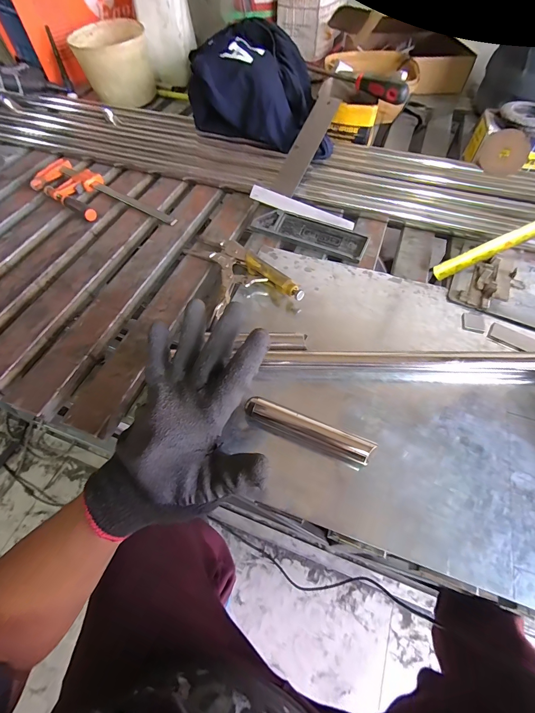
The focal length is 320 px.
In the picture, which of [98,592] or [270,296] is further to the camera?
[98,592]

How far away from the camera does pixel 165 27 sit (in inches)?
27.04

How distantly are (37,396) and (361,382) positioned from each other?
375 millimetres

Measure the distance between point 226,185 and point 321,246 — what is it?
24.0 cm

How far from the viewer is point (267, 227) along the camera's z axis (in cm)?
49.7

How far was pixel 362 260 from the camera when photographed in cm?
47.2

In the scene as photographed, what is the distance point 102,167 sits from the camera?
0.642 m

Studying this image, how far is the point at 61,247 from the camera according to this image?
0.499 m

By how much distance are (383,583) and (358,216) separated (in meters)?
1.035

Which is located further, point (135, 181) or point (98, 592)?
point (135, 181)

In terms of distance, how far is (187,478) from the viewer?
0.846 feet

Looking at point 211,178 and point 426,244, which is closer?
point 426,244

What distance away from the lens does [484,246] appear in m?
0.456

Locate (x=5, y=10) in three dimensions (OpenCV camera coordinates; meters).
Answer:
(-0.574, -0.756, 0.689)

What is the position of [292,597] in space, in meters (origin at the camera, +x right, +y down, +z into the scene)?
(0.075, 0.720, 0.942)

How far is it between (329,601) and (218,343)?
1.012 meters

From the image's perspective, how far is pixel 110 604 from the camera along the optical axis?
0.505 m

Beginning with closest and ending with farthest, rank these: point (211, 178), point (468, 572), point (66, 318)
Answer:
point (468, 572), point (66, 318), point (211, 178)

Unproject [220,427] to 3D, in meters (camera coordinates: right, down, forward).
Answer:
(-0.041, 0.062, 0.275)

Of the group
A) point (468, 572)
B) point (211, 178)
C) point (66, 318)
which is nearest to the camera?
point (468, 572)

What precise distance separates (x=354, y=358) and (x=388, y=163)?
0.467 metres

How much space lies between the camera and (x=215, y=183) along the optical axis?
579 millimetres

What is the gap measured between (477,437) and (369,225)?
0.359 meters
